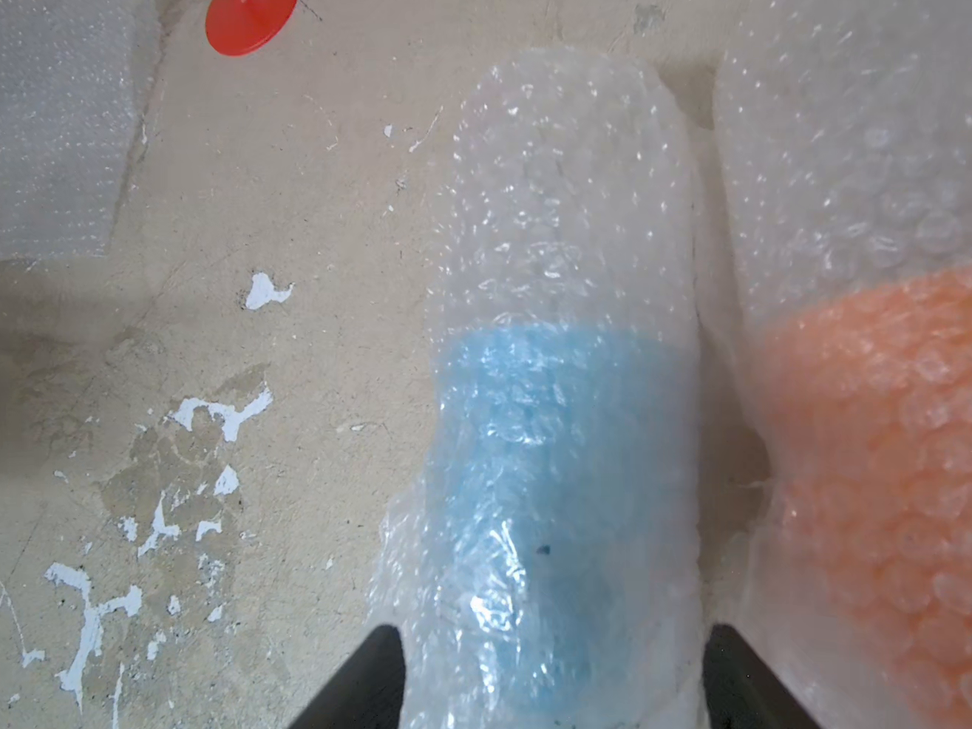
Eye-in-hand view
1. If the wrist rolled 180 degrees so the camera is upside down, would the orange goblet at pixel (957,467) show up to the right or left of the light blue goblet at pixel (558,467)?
left
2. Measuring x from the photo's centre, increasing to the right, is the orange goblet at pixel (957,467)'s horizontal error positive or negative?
positive
